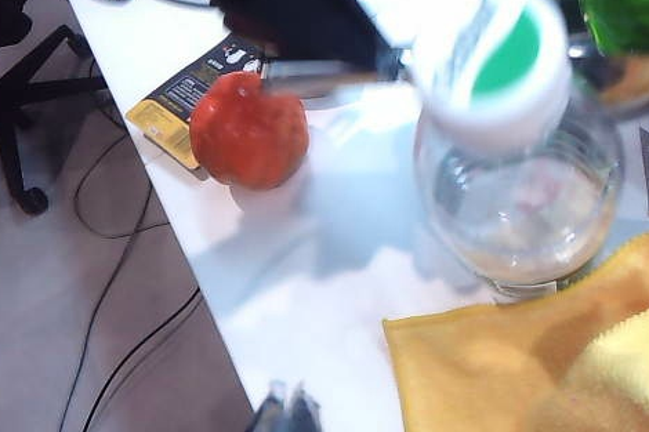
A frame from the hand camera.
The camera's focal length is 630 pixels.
The Euclidean distance from the gripper fingertips to the orange cloth located at <626, 384> is 0.156 metres.
